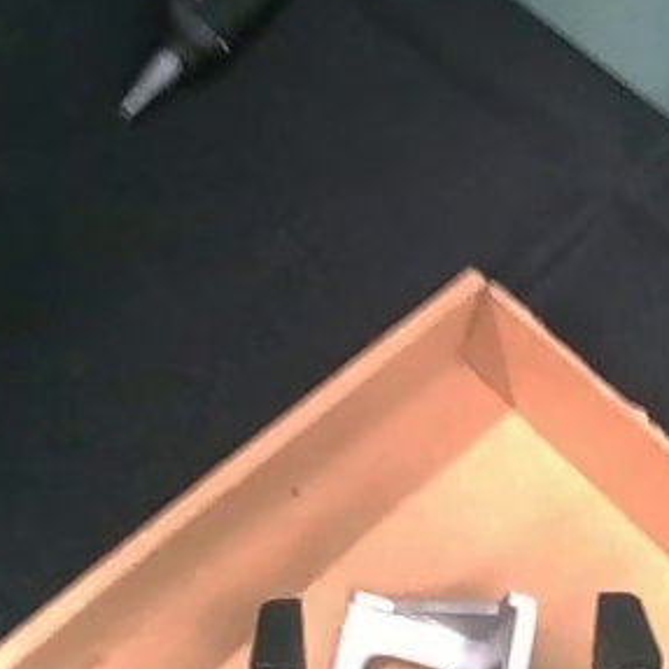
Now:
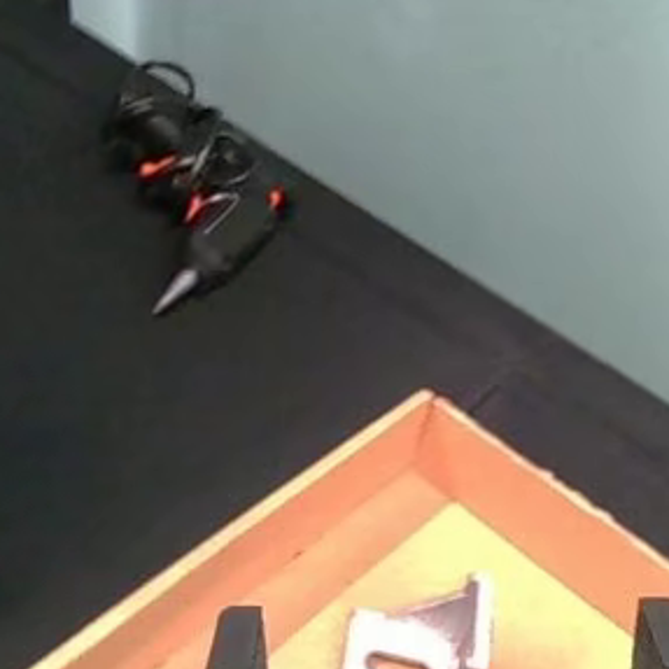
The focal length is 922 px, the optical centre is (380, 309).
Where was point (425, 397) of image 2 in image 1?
[475, 284]
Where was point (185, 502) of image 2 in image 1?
[147, 412]
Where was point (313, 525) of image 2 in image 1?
[309, 466]
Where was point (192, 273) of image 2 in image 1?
[172, 58]
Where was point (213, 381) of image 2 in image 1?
[198, 221]
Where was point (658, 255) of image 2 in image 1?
out of view
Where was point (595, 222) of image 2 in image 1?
out of view
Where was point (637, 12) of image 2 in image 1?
out of view
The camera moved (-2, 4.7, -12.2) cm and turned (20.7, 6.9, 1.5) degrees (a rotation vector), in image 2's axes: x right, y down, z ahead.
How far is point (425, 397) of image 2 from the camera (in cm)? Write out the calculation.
Match in image 1: (475, 284)
Lens distortion: small
Corrected for the turn = (475, 284) rotated by (-20.7, -6.9, -1.5) degrees = (368, 628)
Parallax in y = 628 - 397 = 231 px
Pixels from centre = 628 - 309 = 319 px
Depth = (focal length * move down - pixels from centre * move ahead) / parallax = (922 * 4.7 - 319 * (-12.2)) / 231 = (4333.4 - (-3891.8)) / 231 = 8225.2 / 231 = 35.6 cm
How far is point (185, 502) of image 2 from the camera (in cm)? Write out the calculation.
Match in image 1: (147, 412)
Lens distortion: small
Corrected for the turn = (147, 412) rotated by (-20.7, -6.9, -1.5) degrees = (-5, 803)
Parallax in y = 803 - 502 = 301 px
Pixels from centre = 803 - 309 = 494 px
Depth = (focal length * move down - pixels from centre * move ahead) / parallax = (922 * 4.7 - 494 * (-12.2)) / 301 = (4333.4 - (-6026.8)) / 301 = 10360.2 / 301 = 34.4 cm
